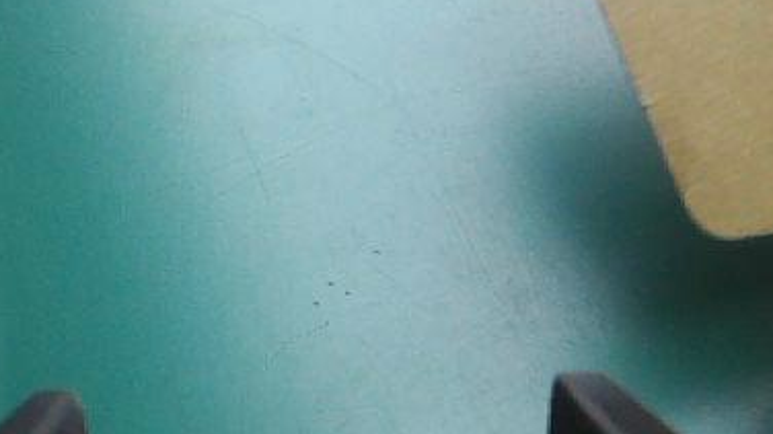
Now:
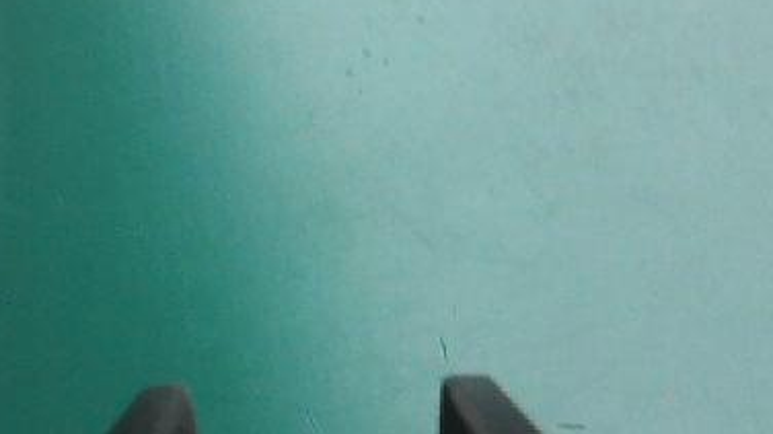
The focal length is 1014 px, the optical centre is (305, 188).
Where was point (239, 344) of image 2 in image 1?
out of view
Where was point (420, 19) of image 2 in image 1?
[377, 251]
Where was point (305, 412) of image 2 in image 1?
out of view
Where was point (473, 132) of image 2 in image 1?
[427, 362]
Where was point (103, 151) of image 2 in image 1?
[94, 380]
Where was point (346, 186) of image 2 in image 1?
[315, 415]
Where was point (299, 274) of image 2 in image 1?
out of view
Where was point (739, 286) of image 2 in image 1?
out of view
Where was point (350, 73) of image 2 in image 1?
[316, 302]
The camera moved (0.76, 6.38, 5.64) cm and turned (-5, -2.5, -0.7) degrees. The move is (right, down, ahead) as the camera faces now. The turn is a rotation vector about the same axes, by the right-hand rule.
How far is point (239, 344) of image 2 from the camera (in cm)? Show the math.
Same point in image 1: out of view, so can't triangulate
Estimated depth ≈ 37.8 cm
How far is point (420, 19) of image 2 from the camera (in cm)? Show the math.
Same point in image 1: (377, 251)
Lens distortion: small
Corrected for the turn = (377, 251) rotated by (5, 2.5, 0.7) degrees = (421, 164)
Shift in y = 164 - 19 = 145 px
Pixels from centre = 164 - 188 = -24 px
Depth = (focal length · move down - pixels from centre · move ahead) / shift = (1014 · 6.38 - (-24) · 5.64) / 145 = (6469.32 - (-135.36)) / 145 = 6604.68 / 145 = 45.5 cm
